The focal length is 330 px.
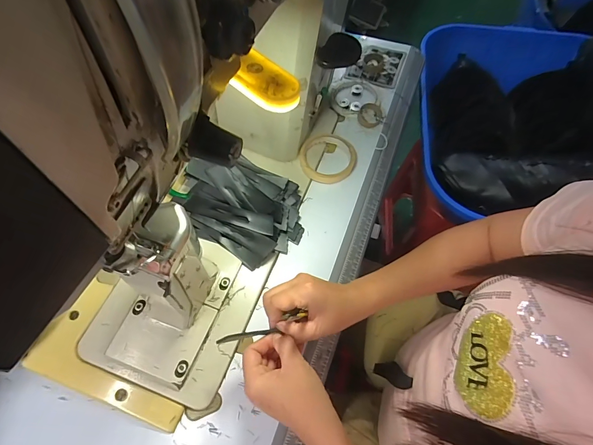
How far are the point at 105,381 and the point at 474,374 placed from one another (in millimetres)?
394

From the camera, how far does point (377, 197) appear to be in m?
0.549

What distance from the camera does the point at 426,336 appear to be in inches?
19.20

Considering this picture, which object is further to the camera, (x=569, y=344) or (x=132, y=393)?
(x=132, y=393)

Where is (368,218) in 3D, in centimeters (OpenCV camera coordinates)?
(11.5, -0.6, 52.9)

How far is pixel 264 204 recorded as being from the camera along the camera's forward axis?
476mm

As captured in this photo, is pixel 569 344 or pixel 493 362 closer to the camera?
pixel 569 344

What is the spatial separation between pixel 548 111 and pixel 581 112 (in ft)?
0.231

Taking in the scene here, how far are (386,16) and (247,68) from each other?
2224mm

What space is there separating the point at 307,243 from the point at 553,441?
339mm

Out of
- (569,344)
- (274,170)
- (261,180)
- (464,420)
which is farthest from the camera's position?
(274,170)

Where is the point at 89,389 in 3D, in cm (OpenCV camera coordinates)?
(-24.2, 19.5, 38.9)

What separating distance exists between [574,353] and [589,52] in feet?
2.721

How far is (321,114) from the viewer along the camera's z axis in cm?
61.7

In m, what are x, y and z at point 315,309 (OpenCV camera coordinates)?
(0.020, 0.092, 0.354)

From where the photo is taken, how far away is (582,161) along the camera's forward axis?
0.640 metres

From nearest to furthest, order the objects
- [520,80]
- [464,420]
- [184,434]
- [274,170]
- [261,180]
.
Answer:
[464,420] → [184,434] → [261,180] → [274,170] → [520,80]

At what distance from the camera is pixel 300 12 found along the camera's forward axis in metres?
0.326

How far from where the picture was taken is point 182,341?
410 mm

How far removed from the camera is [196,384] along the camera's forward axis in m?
0.399

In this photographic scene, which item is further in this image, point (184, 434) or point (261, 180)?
point (261, 180)

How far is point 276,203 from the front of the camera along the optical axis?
476mm

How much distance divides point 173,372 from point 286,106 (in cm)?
33.4
